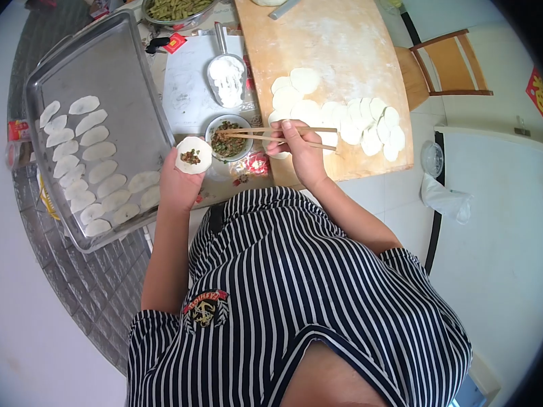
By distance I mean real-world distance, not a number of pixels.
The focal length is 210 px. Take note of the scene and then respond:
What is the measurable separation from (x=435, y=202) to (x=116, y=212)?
7.617ft

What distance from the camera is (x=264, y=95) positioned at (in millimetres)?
475

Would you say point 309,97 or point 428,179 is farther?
point 428,179

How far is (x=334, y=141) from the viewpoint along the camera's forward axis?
0.55 m

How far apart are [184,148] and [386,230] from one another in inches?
17.04

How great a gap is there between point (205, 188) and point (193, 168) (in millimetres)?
152

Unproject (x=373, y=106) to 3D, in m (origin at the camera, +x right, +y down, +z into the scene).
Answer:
(0.321, -0.299, 0.536)

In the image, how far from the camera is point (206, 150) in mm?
406

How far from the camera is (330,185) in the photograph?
0.37 metres

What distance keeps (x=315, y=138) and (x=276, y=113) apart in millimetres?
193

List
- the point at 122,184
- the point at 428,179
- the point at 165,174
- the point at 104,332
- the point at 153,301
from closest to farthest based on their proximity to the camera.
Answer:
1. the point at 153,301
2. the point at 165,174
3. the point at 122,184
4. the point at 104,332
5. the point at 428,179

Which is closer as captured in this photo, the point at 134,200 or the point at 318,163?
the point at 318,163

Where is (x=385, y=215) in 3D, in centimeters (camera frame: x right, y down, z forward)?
(100.5, 10.0, 163.0)

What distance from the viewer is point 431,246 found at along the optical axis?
1.97 meters

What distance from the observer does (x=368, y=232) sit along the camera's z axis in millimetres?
343

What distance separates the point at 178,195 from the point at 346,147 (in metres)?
0.46

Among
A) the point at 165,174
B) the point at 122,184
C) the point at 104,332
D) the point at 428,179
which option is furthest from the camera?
the point at 428,179

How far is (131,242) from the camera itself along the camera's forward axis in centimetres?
100.3

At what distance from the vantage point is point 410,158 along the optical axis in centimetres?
62.4

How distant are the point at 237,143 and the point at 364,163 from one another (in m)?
0.39

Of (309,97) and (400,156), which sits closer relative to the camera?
(309,97)

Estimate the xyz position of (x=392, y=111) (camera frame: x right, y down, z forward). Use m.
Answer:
(0.406, -0.302, 0.554)

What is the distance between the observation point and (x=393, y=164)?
613mm
